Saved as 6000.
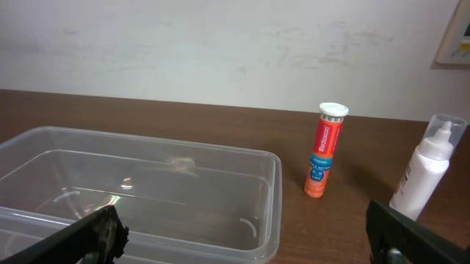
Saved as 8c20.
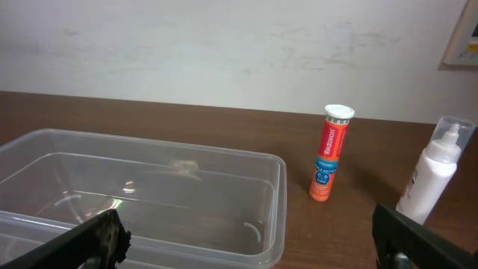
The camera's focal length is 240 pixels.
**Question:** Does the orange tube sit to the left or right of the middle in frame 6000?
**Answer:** right

